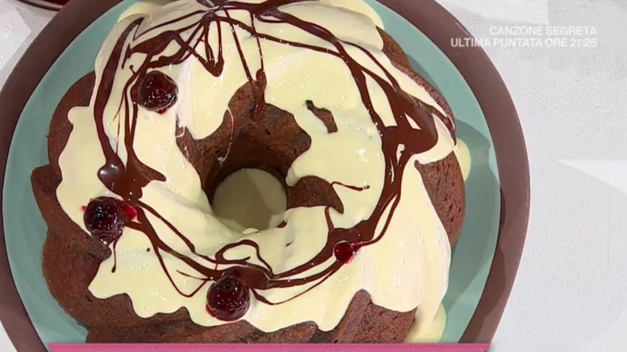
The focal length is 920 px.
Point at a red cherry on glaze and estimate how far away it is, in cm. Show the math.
Position in the image: (229, 298)
Opposite edges: (219, 318), (238, 276)
Apparent size = sqrt((238 - 219)^2 + (318 - 276)^2) = 46 px
Physical size: about 2.2 cm
Depth = focal length * physical size / apparent size = 920 * 2.2 / 46 = 44.0 cm
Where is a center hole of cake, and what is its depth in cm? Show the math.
Position in the image: (250, 200)
Opposite edges: (212, 201), (286, 199)
Apparent size = sqrt((286 - 212)^2 + (201 - 199)^2) = 74 px
Physical size: about 4.3 cm
Depth = focal length * physical size / apparent size = 920 * 4.3 / 74 = 53.5 cm
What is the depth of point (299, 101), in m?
0.460
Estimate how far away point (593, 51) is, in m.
0.564
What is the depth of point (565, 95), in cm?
56.2
